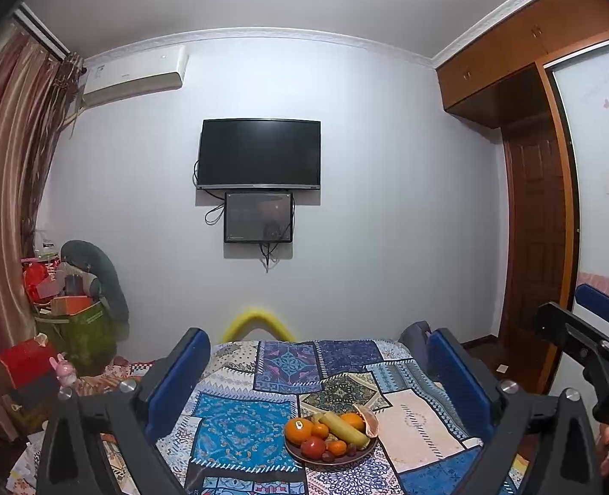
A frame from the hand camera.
How much depth separates the long yellow-green fruit @ (344, 428) from the dark television @ (260, 155), in mm? A rough figure will do. Write numbers in words.
Answer: One thousand fourteen millimetres
Looking at this photo, is the spot at (343, 173) or the patchwork cloth @ (241, 433) farther from where the picture was taken?
Answer: The spot at (343, 173)
Could you estimate how far the brown fruit bowl @ (330, 454) is from the camera, in mm? A rough figure will do. Write numbers in words.
Answer: Three hundred seventy-nine millimetres
Could you estimate how far the pale peeled segment @ (369, 420) is from the camera, in mm? A rough figure will do. Write numbers in words.
Answer: Four hundred fifty-one millimetres
Can you tell me whether the spot at (418, 298) or the smaller screen @ (258, 217) is closer to the camera?
Answer: The smaller screen @ (258, 217)
How far is the spot at (236, 448) from where the picture was taken, in mm? A rough figure will do. Write numbers in words.
Answer: Four hundred nine millimetres
At what distance from the camera does the spot at (503, 172) appear, in mm? A rough figure will do. Write numbers in words.
Answer: One thousand seven hundred eighty millimetres
